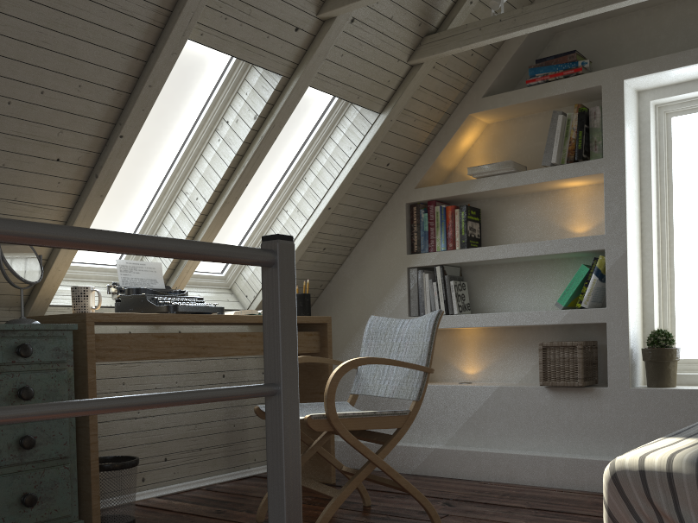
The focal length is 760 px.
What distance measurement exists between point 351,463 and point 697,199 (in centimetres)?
214

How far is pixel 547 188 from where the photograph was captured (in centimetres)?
367

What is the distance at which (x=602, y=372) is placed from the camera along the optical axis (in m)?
3.47

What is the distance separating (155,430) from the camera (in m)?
3.44

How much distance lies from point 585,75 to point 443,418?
172 centimetres

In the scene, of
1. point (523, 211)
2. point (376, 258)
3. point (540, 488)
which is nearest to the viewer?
point (540, 488)

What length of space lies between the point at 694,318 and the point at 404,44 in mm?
1766

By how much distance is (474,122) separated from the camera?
3863mm

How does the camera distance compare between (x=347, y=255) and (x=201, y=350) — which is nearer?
(x=201, y=350)

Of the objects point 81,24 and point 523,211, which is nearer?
point 81,24

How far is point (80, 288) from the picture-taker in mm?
2753

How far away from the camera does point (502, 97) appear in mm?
3683

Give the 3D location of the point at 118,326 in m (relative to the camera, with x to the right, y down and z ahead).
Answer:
(-1.01, 0.29, 3.34)

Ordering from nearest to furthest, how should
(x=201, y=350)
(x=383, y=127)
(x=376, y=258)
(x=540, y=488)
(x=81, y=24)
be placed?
(x=81, y=24)
(x=201, y=350)
(x=540, y=488)
(x=383, y=127)
(x=376, y=258)

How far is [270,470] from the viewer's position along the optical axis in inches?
38.1

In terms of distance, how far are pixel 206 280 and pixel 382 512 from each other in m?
1.58

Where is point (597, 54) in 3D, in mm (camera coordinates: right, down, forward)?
(1152, -952, 3624)

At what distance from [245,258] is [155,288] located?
2385mm

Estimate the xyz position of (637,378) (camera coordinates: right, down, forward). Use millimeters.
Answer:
(1270, 512, 3276)

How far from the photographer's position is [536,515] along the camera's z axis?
2785mm

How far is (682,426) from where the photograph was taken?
10.0ft

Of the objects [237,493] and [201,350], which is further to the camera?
[237,493]

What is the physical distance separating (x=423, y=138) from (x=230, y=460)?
6.16ft
